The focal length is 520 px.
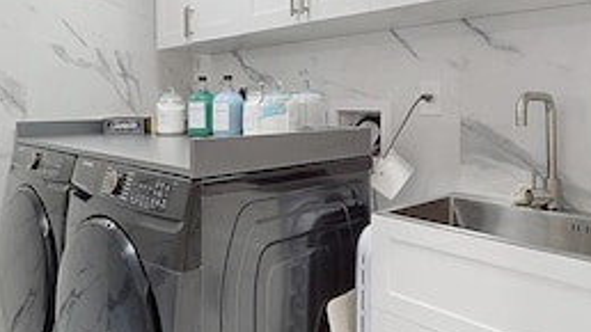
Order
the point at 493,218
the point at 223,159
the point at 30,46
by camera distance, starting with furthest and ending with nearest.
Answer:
the point at 30,46, the point at 493,218, the point at 223,159

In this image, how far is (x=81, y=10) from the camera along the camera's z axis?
2.34 meters

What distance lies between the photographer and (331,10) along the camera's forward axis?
1671 mm

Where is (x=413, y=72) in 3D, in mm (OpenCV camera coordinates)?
(420, -351, 1858)

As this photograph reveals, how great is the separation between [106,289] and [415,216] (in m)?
0.88

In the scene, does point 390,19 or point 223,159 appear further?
point 390,19

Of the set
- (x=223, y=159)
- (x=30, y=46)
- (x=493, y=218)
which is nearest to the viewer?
(x=223, y=159)

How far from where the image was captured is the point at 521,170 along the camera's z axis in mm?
1632

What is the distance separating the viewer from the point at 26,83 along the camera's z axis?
2233 mm

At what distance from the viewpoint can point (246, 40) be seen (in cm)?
223

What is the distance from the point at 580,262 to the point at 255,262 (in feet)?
2.38

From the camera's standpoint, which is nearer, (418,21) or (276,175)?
(276,175)

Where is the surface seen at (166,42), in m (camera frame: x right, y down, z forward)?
(-0.64, -0.61, 2.44)

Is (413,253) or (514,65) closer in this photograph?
(413,253)

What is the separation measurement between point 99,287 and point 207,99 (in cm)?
97

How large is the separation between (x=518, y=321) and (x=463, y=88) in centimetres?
83

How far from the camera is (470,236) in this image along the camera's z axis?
121 centimetres

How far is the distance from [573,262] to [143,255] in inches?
36.7

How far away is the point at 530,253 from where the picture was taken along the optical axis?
1.10 metres

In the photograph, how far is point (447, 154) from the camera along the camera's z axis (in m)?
1.80

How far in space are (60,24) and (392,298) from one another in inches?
74.5

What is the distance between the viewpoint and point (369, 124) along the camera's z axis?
1.96 m

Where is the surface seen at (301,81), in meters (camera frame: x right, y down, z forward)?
(0.02, -0.39, 2.25)
